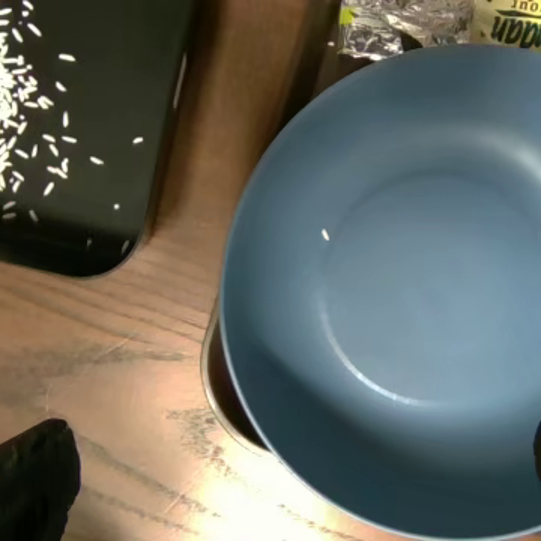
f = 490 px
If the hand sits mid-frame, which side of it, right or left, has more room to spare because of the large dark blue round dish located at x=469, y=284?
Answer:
left
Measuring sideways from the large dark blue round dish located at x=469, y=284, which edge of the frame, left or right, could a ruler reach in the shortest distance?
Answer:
right
